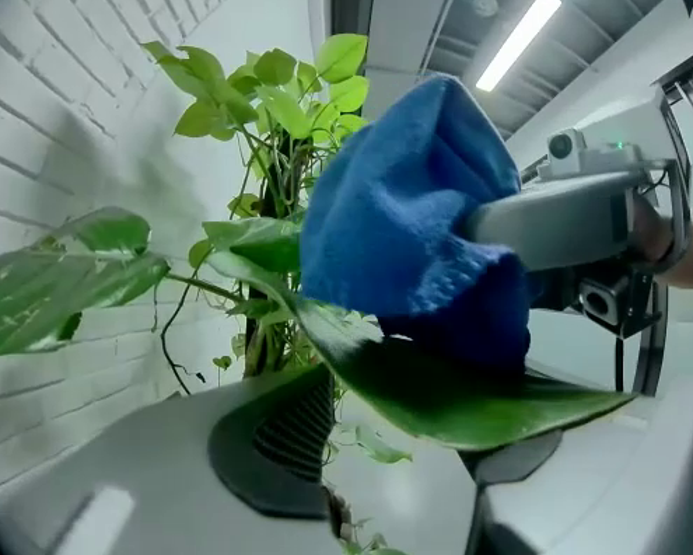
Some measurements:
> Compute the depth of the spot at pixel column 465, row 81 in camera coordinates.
Relative to the camera, the spot at pixel column 465, row 81 sits at a depth of 150.6 cm.
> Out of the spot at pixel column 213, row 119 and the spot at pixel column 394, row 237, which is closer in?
Of the spot at pixel column 394, row 237 and the spot at pixel column 213, row 119, the one nearer the lens is the spot at pixel column 394, row 237.
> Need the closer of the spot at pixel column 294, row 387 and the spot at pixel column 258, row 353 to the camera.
Comparing the spot at pixel column 294, row 387 with the spot at pixel column 258, row 353, the nearer to the camera is the spot at pixel column 294, row 387.
